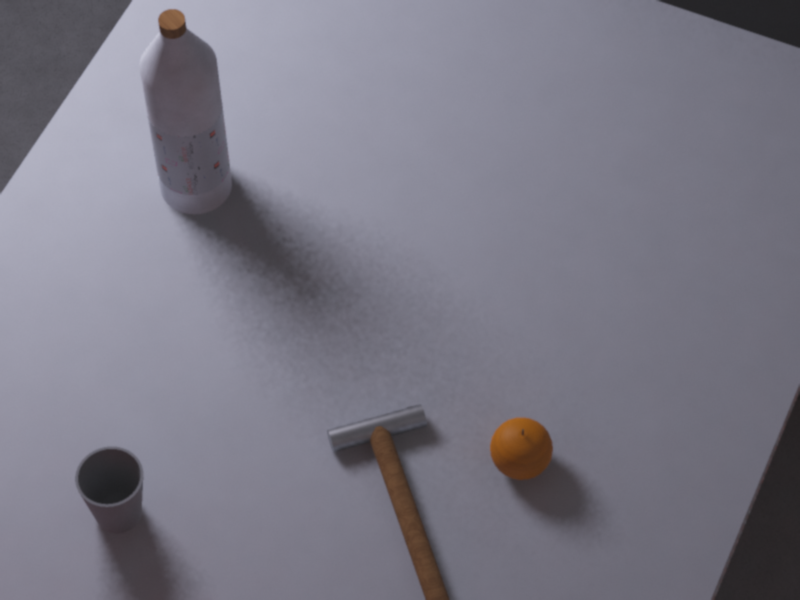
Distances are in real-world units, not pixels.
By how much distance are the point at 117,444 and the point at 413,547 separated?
36.4 centimetres

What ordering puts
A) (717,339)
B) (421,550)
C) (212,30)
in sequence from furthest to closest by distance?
(212,30)
(717,339)
(421,550)

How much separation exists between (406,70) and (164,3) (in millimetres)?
333

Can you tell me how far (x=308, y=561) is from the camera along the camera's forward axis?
2343 mm

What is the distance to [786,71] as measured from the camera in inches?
106.64

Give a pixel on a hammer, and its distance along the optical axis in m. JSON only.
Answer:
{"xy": [397, 484], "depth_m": 2.365}

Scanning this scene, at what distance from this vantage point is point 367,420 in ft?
7.907

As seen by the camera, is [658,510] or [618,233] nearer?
[658,510]

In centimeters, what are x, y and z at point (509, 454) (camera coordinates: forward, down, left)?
(235.1, 17.0, -12.0)

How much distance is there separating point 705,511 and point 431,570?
1.039 feet

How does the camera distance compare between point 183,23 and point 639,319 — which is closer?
point 183,23

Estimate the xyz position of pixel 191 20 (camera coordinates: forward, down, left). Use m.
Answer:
(2.760, -0.360, 0.269)

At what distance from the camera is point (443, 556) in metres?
2.346

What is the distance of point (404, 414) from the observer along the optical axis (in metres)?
2.412

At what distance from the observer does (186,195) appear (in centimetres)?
256.3

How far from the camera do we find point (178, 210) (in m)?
2.596

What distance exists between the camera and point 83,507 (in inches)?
93.74

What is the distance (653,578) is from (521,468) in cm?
18.6
